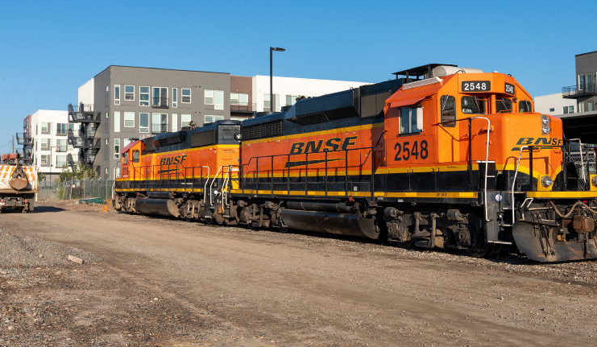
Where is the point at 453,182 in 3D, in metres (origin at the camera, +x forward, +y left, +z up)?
(13.03, -3.29, -0.18)

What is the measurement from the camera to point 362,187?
15.8 metres

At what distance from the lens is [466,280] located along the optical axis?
10085 mm

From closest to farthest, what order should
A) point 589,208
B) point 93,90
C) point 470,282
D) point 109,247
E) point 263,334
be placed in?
point 263,334 < point 470,282 < point 589,208 < point 109,247 < point 93,90

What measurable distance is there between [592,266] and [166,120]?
54.1 meters

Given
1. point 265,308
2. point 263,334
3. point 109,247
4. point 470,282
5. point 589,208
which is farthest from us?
point 109,247

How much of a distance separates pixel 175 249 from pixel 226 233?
483cm

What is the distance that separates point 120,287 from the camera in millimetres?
9457

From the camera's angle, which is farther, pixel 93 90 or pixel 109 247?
pixel 93 90

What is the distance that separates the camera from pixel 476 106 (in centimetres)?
1343

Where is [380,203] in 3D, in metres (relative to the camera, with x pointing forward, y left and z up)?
(15.43, -2.06, -0.75)

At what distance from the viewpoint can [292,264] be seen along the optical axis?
11987mm

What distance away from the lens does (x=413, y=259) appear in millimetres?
12761

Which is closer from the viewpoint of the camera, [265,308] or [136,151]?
[265,308]

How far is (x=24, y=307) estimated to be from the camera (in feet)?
25.6

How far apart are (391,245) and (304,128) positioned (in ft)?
17.2

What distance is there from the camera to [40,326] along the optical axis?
6.78 m

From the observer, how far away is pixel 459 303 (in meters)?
8.19

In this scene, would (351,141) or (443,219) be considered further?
(351,141)

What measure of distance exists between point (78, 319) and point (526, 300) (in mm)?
5863

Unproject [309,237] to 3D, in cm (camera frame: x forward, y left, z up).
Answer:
(1823, -33, -193)

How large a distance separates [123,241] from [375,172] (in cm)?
710

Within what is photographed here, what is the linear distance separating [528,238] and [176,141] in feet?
64.1
